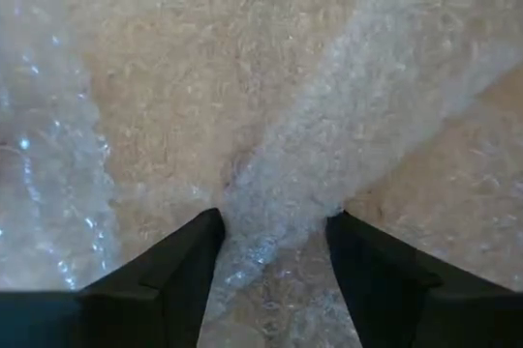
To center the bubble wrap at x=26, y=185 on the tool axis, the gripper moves 8.7 centimeters to the left and 1.5 centimeters up.
